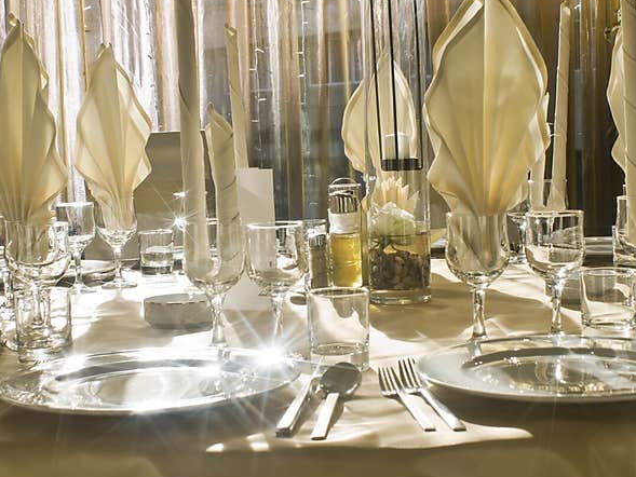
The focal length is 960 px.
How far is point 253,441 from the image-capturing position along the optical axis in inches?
30.9

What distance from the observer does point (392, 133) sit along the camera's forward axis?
1.60 meters

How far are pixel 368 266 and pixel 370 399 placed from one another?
0.61m

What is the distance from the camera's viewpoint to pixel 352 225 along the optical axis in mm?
1507

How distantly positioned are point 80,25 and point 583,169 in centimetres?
226

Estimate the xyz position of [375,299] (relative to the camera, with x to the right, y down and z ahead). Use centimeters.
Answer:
(9, 9, 148)

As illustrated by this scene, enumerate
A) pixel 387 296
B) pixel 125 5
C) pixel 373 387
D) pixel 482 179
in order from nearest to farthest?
pixel 373 387, pixel 482 179, pixel 387 296, pixel 125 5

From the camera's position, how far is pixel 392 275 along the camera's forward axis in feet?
4.83

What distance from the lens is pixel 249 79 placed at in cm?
406

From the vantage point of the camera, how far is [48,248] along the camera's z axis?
3.86 feet

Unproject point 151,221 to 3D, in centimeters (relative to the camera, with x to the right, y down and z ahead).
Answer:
(-46, -5, 265)

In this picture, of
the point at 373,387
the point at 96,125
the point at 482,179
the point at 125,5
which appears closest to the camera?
the point at 373,387

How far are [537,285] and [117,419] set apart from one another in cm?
97

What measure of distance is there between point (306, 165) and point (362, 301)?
10.1ft

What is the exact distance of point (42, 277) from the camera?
1184 millimetres

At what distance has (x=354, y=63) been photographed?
13.1 ft

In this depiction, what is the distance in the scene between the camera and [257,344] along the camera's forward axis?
1.21 m

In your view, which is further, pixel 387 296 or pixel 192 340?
pixel 387 296

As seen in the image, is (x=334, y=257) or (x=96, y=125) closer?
(x=334, y=257)

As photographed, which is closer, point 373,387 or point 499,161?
point 373,387

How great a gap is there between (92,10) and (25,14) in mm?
322

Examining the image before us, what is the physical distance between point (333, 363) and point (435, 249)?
1.07 metres

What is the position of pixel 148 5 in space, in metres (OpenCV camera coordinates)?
(-0.75, -1.03, 4.19)
